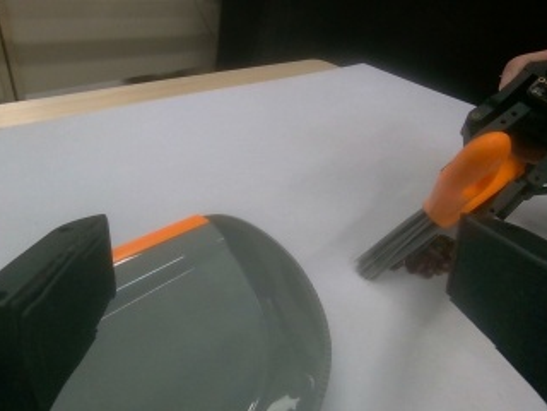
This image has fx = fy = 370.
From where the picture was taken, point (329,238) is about 27.4 cm away.
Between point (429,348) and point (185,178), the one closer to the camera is point (429,348).
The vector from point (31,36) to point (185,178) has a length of 128.9 cm.
